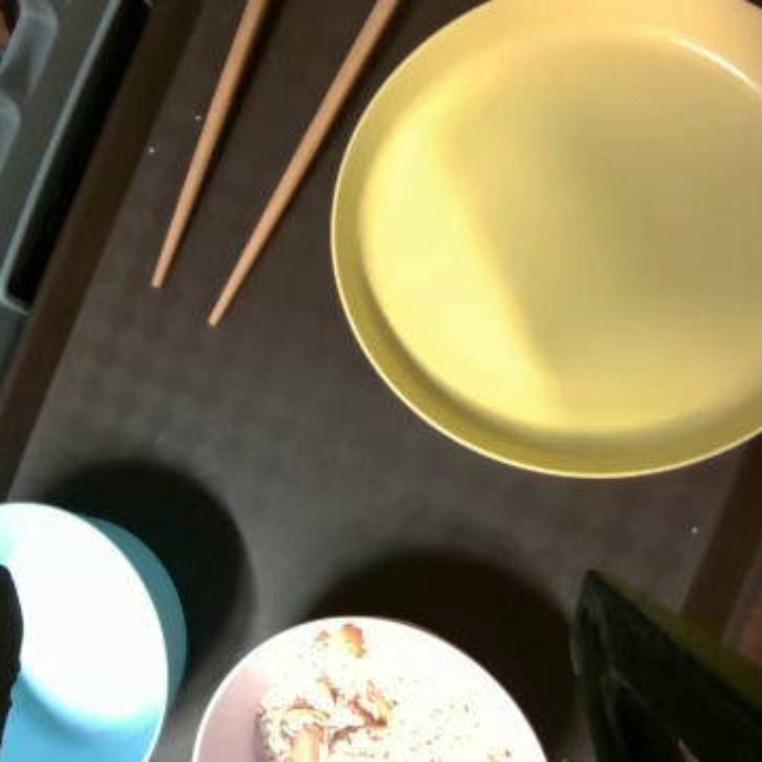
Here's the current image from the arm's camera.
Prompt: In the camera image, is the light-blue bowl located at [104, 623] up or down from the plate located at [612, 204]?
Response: down

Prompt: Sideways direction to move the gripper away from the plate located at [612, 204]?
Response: left

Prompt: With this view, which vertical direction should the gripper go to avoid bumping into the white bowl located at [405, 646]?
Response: up

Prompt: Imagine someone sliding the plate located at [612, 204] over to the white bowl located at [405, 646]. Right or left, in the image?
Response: left

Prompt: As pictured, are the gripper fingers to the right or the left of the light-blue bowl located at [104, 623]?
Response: right

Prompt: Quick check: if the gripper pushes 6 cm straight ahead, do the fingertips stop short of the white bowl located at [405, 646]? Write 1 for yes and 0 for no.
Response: 1

